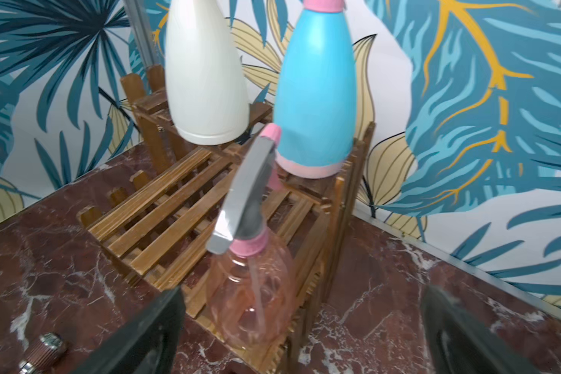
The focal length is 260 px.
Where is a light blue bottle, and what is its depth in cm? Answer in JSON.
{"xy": [316, 85], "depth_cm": 20.5}
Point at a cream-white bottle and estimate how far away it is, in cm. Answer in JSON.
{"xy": [205, 77], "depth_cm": 24.0}
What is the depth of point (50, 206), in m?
0.53
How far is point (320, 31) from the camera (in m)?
0.19
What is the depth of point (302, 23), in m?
0.20
